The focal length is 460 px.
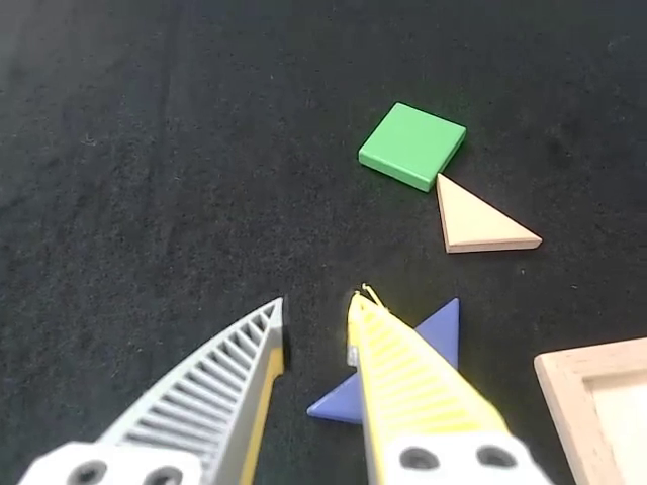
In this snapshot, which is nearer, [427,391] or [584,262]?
[427,391]

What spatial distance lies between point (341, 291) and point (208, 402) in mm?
99

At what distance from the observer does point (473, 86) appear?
0.225 m

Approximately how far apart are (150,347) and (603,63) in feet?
0.801

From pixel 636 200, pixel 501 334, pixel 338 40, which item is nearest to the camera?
pixel 501 334

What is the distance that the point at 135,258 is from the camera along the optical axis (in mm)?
197

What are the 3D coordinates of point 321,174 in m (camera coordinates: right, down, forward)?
(0.004, -0.029, 0.209)

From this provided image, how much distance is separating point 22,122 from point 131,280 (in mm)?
125

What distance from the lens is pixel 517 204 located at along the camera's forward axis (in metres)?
0.190

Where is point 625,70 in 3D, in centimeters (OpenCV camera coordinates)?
(15.0, -8.0, 22.0)

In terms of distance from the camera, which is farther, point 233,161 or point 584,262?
point 233,161

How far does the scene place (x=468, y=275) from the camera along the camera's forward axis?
17.7 cm

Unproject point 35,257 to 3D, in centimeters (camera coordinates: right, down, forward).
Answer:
(-12.2, 0.9, 20.3)

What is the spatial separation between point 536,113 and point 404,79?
64 mm

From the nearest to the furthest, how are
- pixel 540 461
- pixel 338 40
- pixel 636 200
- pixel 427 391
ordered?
pixel 427 391, pixel 540 461, pixel 636 200, pixel 338 40

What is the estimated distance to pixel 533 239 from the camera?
0.576ft

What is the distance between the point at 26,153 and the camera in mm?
235

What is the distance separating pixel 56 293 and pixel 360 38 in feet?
0.644

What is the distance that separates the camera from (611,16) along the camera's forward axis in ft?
0.785

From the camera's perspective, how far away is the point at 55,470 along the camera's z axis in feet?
0.219

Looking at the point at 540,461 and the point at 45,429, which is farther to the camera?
the point at 45,429

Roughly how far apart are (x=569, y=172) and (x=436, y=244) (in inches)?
2.63

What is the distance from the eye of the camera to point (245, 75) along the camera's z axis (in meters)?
0.247
